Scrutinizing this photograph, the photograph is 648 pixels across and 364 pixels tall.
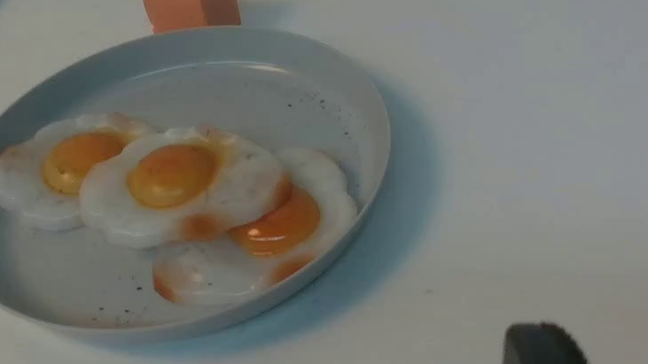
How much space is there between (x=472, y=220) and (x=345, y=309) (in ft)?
0.21

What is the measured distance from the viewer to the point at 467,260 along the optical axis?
0.30 m

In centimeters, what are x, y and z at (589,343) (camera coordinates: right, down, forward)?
(8.7, 5.3, 26.6)

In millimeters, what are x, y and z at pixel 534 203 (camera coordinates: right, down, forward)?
(81, 8, 314)

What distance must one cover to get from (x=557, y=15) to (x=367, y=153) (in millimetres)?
134

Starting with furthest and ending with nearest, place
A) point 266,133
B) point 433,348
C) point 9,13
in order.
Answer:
1. point 9,13
2. point 266,133
3. point 433,348

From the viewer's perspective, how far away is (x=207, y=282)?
11.64 inches

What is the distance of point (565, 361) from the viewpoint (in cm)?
9.8

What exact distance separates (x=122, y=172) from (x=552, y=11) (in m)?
0.23

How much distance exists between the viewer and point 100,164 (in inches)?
13.38

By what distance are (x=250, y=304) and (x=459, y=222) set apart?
9.0cm

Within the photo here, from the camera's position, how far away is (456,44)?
39.6 centimetres

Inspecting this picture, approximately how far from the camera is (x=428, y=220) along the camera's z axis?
1.033 ft

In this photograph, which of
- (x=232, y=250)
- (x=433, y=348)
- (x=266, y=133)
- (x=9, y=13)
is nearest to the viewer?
(x=433, y=348)

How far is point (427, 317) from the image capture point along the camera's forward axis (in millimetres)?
282

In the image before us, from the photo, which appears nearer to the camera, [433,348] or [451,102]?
[433,348]

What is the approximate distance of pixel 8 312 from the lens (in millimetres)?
309

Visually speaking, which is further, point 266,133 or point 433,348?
point 266,133

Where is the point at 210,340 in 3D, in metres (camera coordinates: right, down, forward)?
(-0.041, 0.057, 0.287)

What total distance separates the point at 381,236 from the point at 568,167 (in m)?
0.08

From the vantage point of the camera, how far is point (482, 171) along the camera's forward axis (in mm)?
331

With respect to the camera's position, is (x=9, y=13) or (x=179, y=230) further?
(x=9, y=13)

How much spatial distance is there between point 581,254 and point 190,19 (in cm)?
22.3
